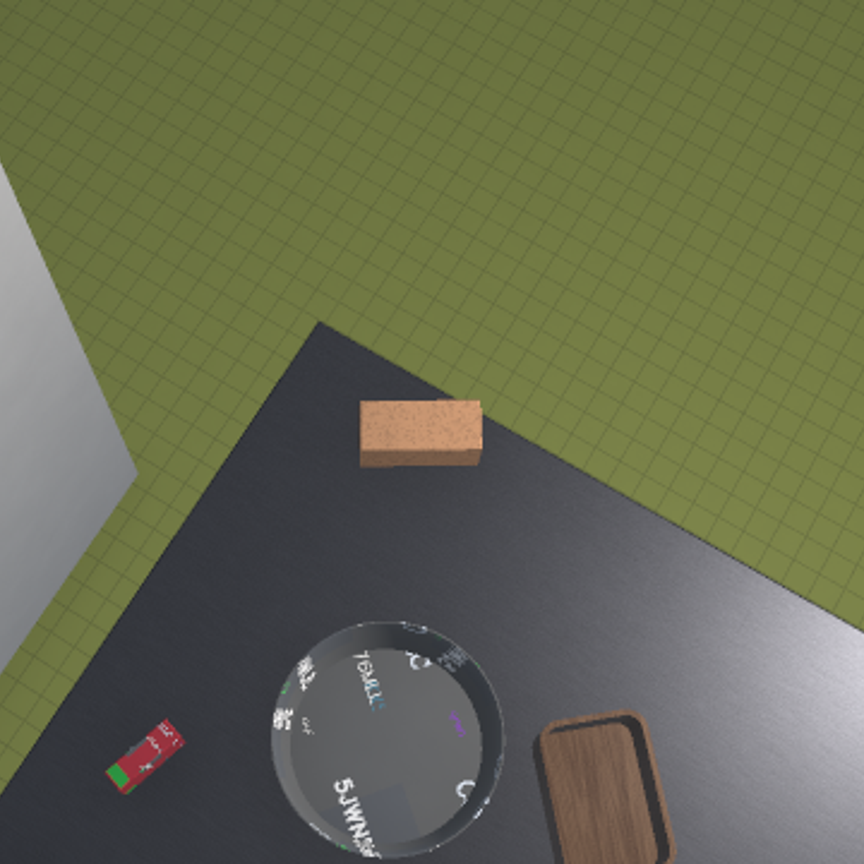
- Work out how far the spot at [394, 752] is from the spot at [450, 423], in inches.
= 8.7
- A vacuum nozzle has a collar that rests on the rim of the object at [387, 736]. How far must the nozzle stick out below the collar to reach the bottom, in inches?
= 1.6
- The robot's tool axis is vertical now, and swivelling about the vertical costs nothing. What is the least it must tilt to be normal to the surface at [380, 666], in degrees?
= 0
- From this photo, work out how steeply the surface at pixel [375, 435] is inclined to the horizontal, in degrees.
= 1
